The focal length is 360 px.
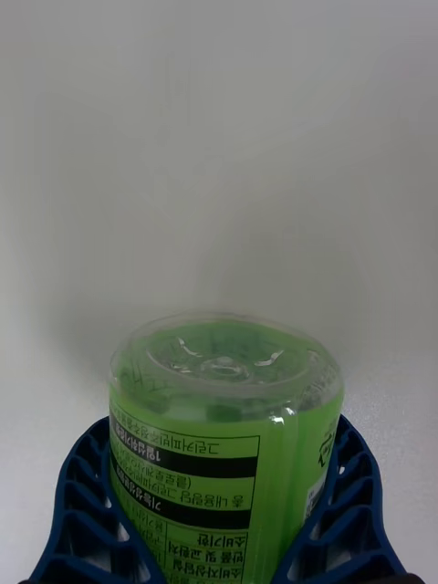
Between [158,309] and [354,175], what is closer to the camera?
[354,175]

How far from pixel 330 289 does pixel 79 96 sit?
11.0cm

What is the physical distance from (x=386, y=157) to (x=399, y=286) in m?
0.04

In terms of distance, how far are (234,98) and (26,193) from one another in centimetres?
8.3

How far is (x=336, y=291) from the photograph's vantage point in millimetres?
125

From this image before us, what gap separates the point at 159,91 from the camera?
0.12 metres

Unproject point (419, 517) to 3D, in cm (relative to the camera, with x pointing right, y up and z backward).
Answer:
(8.1, -8.9, -14.1)

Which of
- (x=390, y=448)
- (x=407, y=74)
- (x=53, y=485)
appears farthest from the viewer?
(x=53, y=485)

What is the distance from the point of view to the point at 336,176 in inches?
4.60

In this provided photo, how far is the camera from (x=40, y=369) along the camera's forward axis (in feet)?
0.49

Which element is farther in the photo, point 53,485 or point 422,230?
point 53,485

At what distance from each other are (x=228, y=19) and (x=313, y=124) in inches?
1.64

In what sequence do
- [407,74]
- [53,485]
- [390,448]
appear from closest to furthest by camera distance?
[407,74], [390,448], [53,485]

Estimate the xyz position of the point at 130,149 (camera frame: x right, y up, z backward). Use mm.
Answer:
(-29, 51, -124)

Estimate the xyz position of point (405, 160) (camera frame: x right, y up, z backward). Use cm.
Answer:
(6.0, 4.3, -11.3)

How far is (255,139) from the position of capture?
0.386 feet

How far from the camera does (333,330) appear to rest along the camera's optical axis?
12.9cm

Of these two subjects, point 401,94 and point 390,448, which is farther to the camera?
point 390,448

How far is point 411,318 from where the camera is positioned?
12.4 centimetres

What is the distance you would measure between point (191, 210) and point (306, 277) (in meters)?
0.05

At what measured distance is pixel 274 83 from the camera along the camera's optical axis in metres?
0.11

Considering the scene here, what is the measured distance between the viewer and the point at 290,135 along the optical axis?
11.6cm
